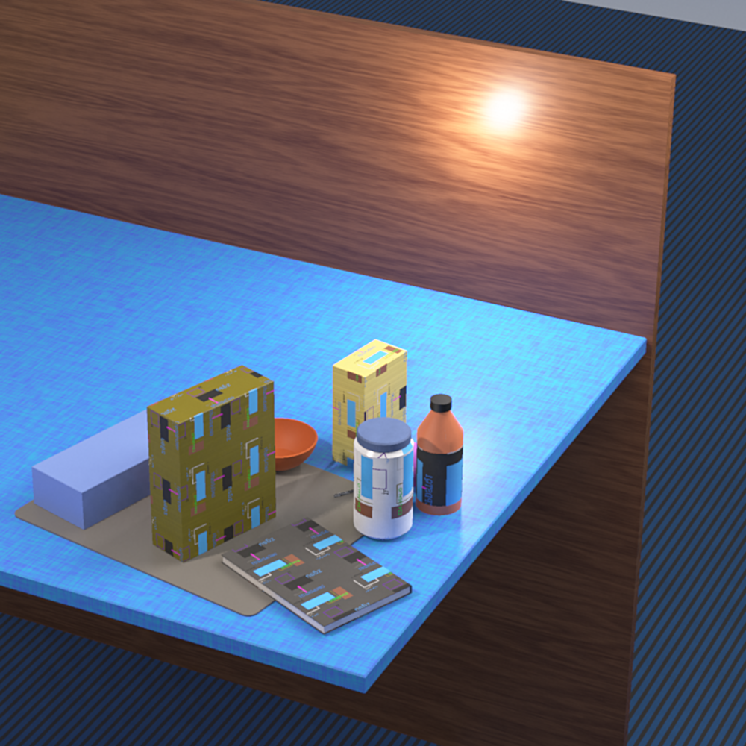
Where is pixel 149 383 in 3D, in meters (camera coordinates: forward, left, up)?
(3.600, 0.337, -0.015)

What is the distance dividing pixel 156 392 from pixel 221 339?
0.638ft

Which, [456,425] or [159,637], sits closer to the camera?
[456,425]

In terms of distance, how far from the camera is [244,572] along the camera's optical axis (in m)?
3.128

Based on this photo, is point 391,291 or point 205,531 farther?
point 391,291

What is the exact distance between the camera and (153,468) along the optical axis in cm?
313.6

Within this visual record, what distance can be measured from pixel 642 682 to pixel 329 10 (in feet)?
12.089

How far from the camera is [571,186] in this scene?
3.681 meters

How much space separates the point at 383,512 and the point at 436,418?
14.8 centimetres

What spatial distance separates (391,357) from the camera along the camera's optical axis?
334.9cm

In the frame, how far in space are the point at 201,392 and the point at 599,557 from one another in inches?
41.90

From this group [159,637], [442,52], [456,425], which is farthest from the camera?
[159,637]

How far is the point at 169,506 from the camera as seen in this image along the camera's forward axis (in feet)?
10.295

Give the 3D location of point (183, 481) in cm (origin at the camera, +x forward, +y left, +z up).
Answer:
(310.4, 24.7, -14.1)

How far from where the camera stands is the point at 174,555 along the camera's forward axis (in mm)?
3169

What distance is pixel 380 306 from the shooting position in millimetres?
3829

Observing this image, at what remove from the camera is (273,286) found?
3.890 m

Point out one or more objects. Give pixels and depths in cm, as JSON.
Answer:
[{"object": "book", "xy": [316, 575], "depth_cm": 311.4}, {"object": "jar", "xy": [383, 478], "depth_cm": 316.2}]
